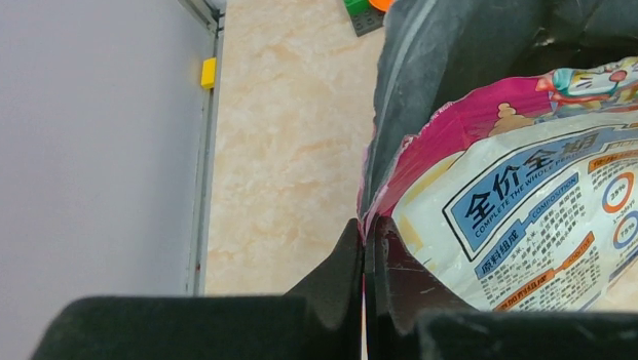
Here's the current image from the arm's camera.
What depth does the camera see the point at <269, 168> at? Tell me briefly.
Relative to the camera, the point at <269, 168> sits at a depth of 574 millimetres.
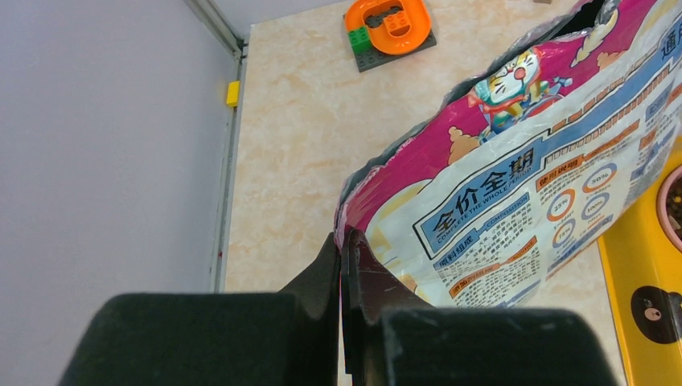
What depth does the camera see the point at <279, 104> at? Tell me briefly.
Relative to the camera, the point at <279, 104> sits at a depth of 591 millimetres.
